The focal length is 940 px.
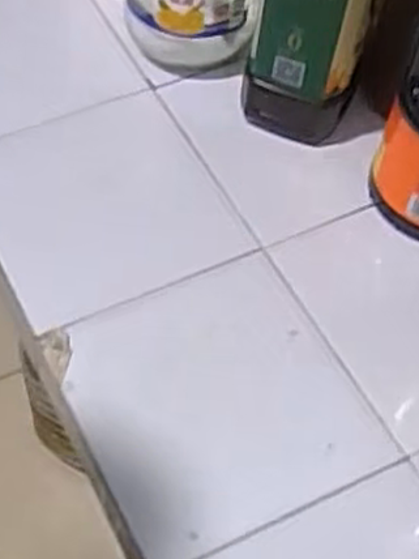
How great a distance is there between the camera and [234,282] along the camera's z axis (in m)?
0.562

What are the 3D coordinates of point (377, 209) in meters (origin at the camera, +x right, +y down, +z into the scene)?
(0.105, -0.044, 0.598)

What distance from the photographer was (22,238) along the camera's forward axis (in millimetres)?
555

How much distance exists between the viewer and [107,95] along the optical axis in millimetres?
647

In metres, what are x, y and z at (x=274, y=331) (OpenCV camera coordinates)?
(0.037, 0.029, 0.545)

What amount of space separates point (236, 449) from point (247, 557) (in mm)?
56

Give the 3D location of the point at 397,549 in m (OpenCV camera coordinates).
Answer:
(0.094, 0.136, 0.488)

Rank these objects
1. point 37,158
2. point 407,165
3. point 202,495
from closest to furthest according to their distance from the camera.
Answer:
point 202,495, point 407,165, point 37,158

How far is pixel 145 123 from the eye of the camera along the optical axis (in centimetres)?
63.2

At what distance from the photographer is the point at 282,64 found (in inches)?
22.76

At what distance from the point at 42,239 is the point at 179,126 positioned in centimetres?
13.6

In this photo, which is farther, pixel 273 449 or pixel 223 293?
pixel 223 293

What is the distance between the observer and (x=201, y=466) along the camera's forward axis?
0.494 m

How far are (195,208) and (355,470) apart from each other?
0.188 meters

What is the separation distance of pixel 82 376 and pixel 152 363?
0.130 ft

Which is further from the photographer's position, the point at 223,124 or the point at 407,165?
the point at 223,124

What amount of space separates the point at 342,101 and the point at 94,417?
263 millimetres

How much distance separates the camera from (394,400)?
1.725 feet

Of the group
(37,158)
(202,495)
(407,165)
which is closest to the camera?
(202,495)

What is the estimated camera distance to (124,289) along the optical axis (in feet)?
1.810

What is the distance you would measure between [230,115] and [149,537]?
0.964 ft

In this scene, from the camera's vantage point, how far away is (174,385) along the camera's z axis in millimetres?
521

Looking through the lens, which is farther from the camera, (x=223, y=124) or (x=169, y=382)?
(x=223, y=124)
